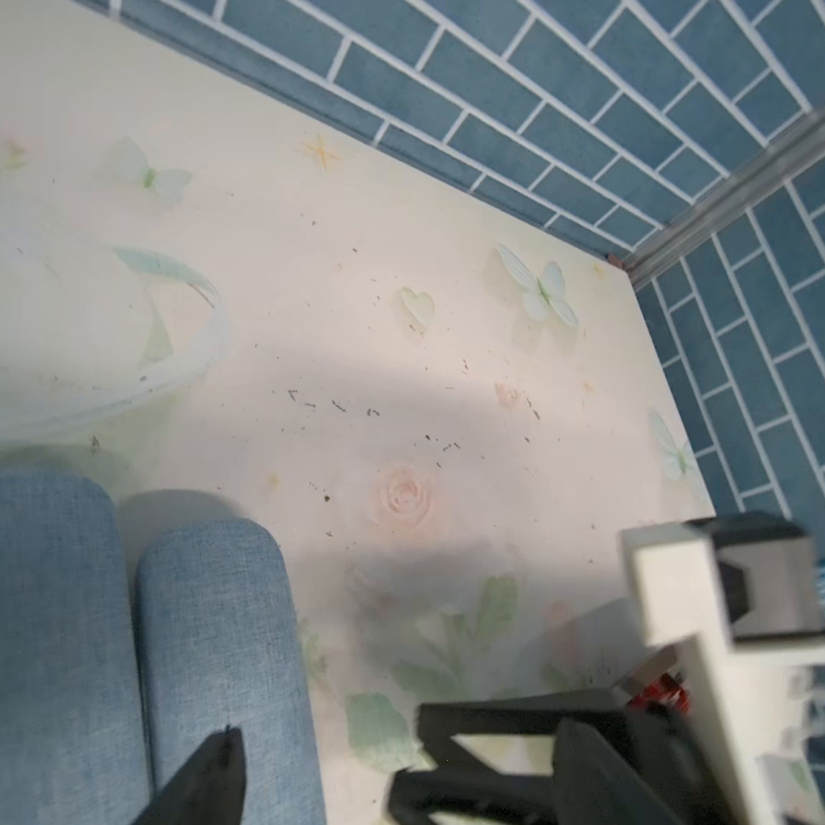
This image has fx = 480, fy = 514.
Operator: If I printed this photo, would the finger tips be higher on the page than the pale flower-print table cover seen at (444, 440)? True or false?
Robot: False
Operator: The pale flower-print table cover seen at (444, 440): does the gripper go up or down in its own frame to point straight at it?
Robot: Down
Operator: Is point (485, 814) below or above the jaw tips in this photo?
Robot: Below
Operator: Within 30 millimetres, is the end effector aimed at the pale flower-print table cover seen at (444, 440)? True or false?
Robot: False
